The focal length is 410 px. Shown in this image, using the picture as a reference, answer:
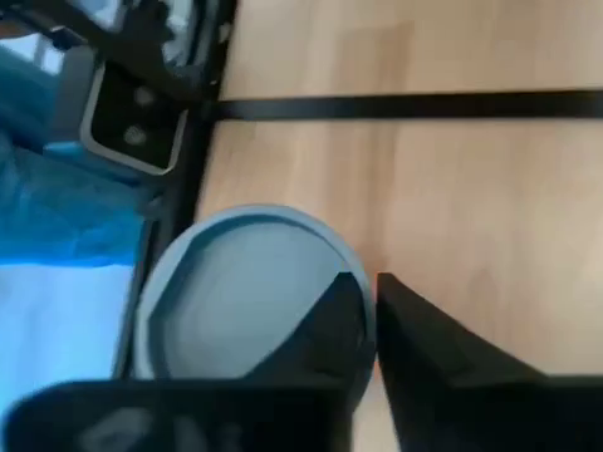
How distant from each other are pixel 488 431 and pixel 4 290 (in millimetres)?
1823

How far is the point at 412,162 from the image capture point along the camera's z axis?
0.480 ft

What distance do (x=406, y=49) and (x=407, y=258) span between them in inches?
3.18

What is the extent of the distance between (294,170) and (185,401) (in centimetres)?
13.9

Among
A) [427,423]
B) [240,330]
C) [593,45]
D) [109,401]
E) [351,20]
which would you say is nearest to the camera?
[109,401]

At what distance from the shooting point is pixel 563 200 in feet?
0.402

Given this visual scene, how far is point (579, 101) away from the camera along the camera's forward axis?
0.408 ft

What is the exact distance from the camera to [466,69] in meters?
0.142

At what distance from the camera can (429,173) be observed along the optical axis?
14.3 centimetres

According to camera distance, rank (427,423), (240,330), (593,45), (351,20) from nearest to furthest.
(427,423) < (240,330) < (593,45) < (351,20)

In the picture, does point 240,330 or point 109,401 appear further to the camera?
point 240,330

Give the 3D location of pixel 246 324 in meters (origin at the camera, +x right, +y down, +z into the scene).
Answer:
(-0.014, 0.025, 0.104)

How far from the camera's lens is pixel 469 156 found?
138 millimetres

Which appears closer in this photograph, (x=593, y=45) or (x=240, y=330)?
(x=240, y=330)

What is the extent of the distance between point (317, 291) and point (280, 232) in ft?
0.058

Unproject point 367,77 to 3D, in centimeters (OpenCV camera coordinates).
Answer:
(2.6, -5.9, 16.0)

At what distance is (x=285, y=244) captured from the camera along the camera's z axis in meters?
0.105

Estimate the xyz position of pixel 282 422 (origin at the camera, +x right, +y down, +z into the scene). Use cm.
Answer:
(-0.2, 1.7, 3.5)

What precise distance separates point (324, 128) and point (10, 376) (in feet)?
5.514

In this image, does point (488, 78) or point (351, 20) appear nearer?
point (488, 78)

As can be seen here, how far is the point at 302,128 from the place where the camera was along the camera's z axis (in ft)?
0.557

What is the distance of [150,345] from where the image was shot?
10.9 centimetres

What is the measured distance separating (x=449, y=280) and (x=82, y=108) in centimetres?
14.9
